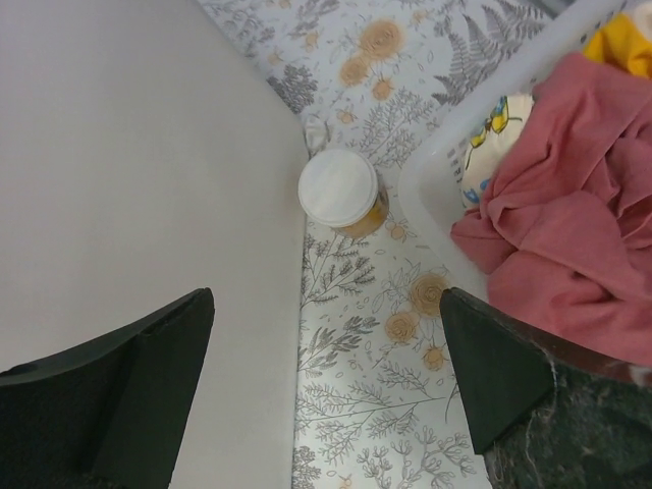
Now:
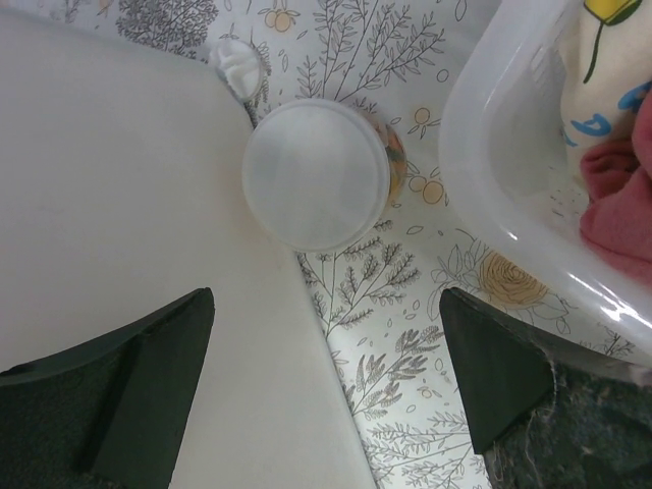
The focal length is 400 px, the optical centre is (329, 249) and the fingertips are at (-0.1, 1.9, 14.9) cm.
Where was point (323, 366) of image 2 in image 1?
[292, 329]
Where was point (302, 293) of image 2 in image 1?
[298, 270]
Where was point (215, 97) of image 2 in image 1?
[297, 138]
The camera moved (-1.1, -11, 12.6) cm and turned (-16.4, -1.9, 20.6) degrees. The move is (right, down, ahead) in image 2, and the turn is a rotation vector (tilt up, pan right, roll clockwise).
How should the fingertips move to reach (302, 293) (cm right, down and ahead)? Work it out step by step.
In image 1: (298, 270)
Lens distortion: small
Corrected for the turn = (298, 270) rotated by (16.4, 1.9, -20.6) degrees = (299, 164)
Shift in y = 164 - 293 = -129 px
Pixels from centre = 164 - 249 = -85 px
Depth = (focal length × move down - pixels from centre × move ahead) / shift = (400 × (-11) - (-85) × 12.6) / (-129) = (-4400 - (-1071)) / (-129) = -3329 / (-129) = 25.8 cm
Right of the camera = (x - centre x) × depth / focal length = (302 - 329) × 25.8 / 400 = -1.7 cm
Down from the camera = (y - centre y) × depth / focal length = (293 - 249) × 25.8 / 400 = 2.8 cm
From the fingertips = (right, down, depth) - fingertips = (-1.7, 2.8, 25.8) - (-0.1, 1.9, 14.9) = (-1.6, 0.9, 10.9) cm
Between the fingers? no
